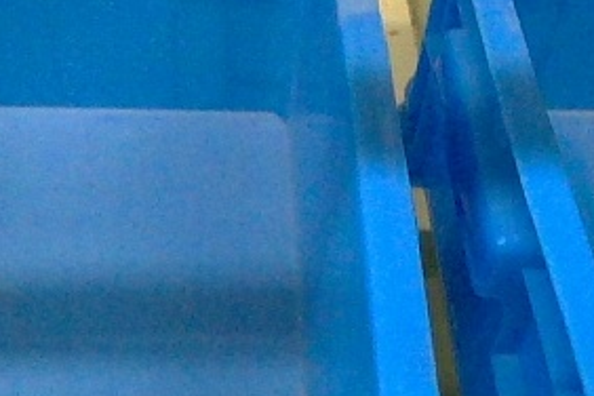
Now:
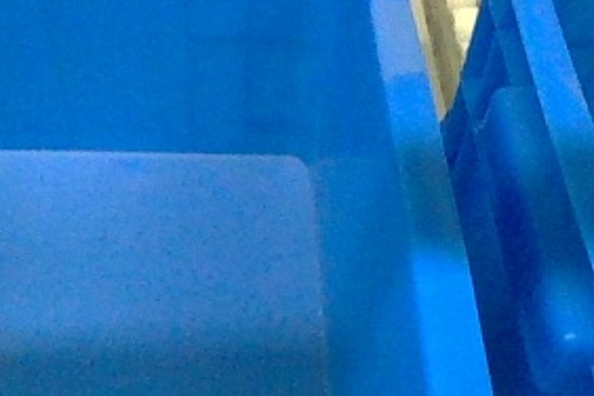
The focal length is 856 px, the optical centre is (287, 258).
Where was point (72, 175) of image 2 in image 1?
[62, 130]
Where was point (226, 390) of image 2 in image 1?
[202, 322]
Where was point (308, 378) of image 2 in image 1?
[281, 314]
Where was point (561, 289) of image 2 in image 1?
[494, 201]
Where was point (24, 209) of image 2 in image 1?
[16, 160]
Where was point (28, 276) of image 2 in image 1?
[19, 222]
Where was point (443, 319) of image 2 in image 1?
[382, 220]
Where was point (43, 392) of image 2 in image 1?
[32, 326]
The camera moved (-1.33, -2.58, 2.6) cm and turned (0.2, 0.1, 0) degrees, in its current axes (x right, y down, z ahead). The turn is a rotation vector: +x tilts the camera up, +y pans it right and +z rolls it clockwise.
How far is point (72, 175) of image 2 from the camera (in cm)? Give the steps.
Same point in image 1: (62, 130)
Lens distortion: small
Without the rotation = (62, 130) rotated by (-0.2, -0.1, 0) degrees = (61, 133)
Parallax in y = 133 - 175 = -42 px
Pixels from centre = 133 - 258 = -125 px
Depth = (focal length * move down - pixels from centre * move ahead) / parallax = (856 * (-2.58) - (-125) * 2.6) / (-42) = (-2208.48 - (-325)) / (-42) = -1883.48 / (-42) = 44.8 cm
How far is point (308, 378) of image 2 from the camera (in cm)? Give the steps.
Same point in image 1: (281, 314)
Lens distortion: small
Without the rotation = (281, 314) rotated by (-0.2, -0.1, 0) degrees = (280, 317)
Parallax in y = 317 - 378 = -61 px
Pixels from centre = 317 - 258 = 59 px
Depth = (focal length * move down - pixels from centre * move ahead) / parallax = (856 * (-2.58) - 59 * 2.6) / (-61) = (-2208.48 - 153.4) / (-61) = -2361.88 / (-61) = 38.7 cm
